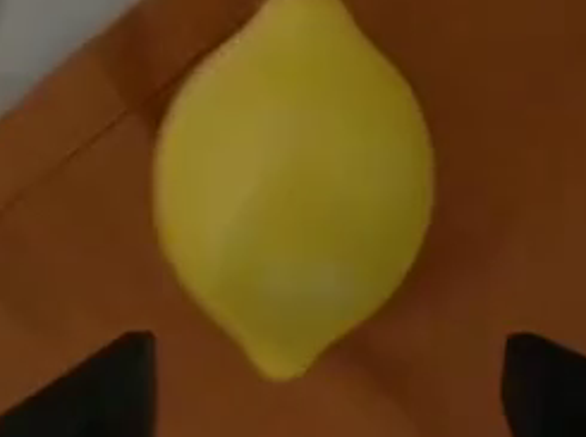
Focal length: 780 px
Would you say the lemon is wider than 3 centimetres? yes
